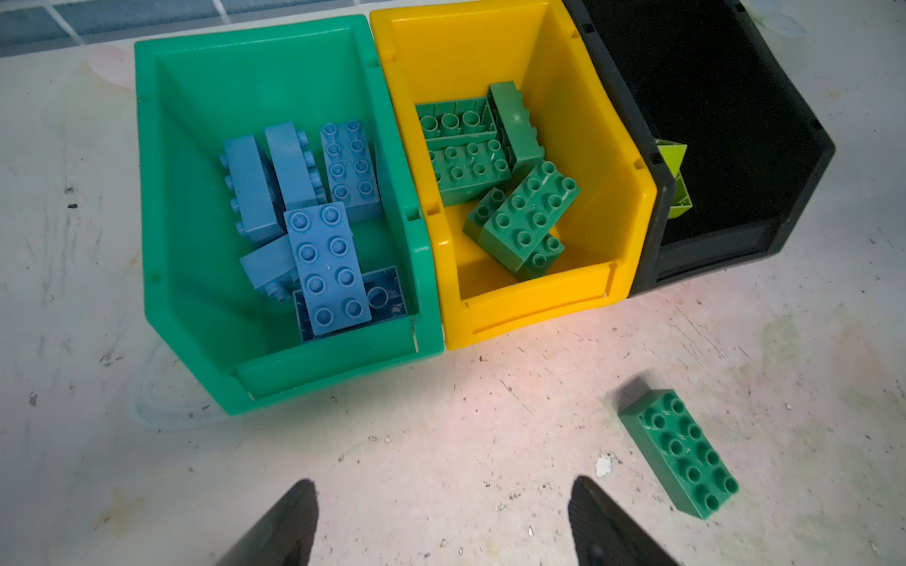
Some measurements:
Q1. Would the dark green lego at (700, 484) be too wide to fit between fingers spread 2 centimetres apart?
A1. Yes

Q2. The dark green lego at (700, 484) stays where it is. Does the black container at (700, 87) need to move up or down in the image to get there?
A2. down

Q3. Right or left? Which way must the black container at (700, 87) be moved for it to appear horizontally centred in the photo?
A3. left

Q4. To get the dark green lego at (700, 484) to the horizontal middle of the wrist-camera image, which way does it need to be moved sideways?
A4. left

